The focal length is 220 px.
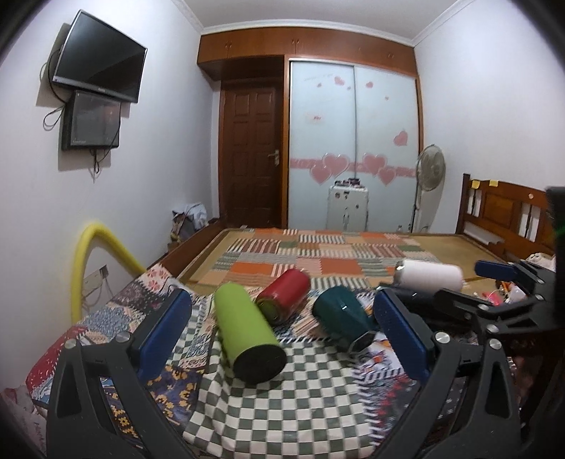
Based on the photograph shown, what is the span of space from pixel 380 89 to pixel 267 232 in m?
1.975

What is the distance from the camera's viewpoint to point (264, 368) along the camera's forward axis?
0.213m

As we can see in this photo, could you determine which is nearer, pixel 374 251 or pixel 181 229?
pixel 374 251

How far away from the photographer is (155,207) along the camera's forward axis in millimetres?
1569

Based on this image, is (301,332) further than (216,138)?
No

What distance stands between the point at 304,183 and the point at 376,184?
786mm

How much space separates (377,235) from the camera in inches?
56.13

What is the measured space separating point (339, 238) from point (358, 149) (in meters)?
1.251

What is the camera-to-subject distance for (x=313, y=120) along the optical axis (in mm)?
2051

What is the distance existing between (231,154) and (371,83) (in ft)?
6.505

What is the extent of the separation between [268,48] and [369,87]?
46.42 inches

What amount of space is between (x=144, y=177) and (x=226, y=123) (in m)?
1.677

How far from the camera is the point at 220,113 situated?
260.1 centimetres

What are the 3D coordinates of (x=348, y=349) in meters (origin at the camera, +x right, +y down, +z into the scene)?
(0.086, 0.158, 0.248)

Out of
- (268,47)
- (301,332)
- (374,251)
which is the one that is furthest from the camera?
(268,47)

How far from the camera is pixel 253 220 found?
117.71 inches

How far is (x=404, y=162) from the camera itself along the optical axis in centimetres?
207.2

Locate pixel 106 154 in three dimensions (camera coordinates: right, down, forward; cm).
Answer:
(-102.8, -43.2, 91.6)

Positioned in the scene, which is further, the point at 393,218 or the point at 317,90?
the point at 393,218

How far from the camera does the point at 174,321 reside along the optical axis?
8.8 cm

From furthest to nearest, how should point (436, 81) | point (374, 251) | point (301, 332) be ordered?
point (436, 81), point (374, 251), point (301, 332)

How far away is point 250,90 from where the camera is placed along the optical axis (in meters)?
2.511

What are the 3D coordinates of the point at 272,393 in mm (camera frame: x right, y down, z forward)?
(-12, 188, 200)
